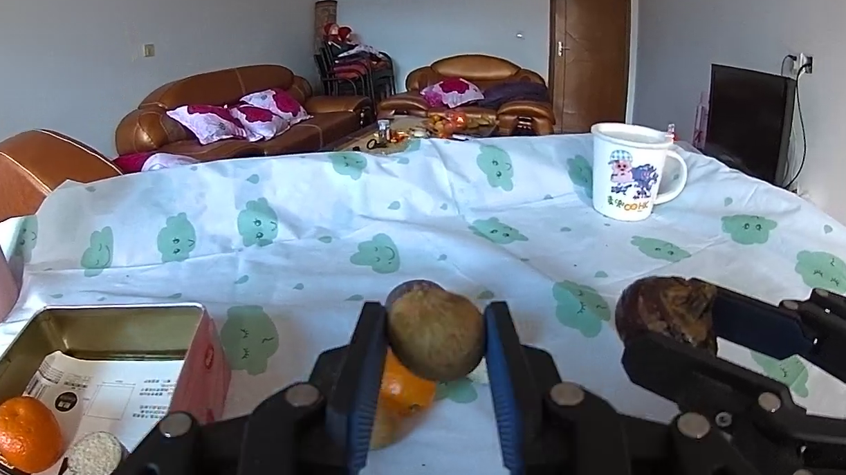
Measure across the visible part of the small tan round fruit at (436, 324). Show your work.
Actual span: about 2.5 cm
Opposite edges: (436, 289), (436, 380)
Span in pixels = 380 - 289 = 91 px
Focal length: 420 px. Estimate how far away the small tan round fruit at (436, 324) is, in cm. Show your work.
Depth = focal length * actual span / span in pixels = 420 * 2.5 / 91 = 11.5 cm
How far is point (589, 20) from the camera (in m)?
3.901
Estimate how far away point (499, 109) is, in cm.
346.5
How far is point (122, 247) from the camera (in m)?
0.350
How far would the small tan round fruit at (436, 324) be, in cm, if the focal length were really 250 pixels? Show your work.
Depth = focal length * actual span / span in pixels = 250 * 2.5 / 91 = 6.9 cm
